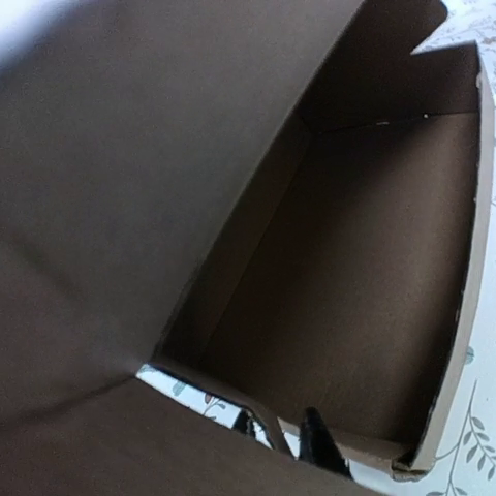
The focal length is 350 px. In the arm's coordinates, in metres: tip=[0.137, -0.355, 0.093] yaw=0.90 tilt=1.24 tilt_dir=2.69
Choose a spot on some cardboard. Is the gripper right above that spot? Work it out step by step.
Cardboard: pixel (254, 248)
Going straight down, the gripper lands at: (374, 454)
Gap right in the picture ≈ -0.076 m
Gap up in the picture ≈ 0.170 m
Picture right, in the arm's axes = (cos(yaw), sin(yaw)) = (cos(0.90), sin(0.90)) = (0.622, 0.783)
Picture up, in the arm's axes = (-sin(yaw), cos(yaw)) = (-0.783, 0.622)
Move = gap right × picture right + gap up × picture up = -0.076 × (0.622, 0.783) + 0.170 × (-0.783, 0.622) = (-0.180, 0.046) m
Goal = tip + move = (0.137, -0.355) + (-0.180, 0.046) = (-0.043, -0.309) m
Distance to move = √((-0.180)² + 0.046²) = 0.186 m
Lined up (within 0.02 m)? 0.186 ≥ 0.02, so no
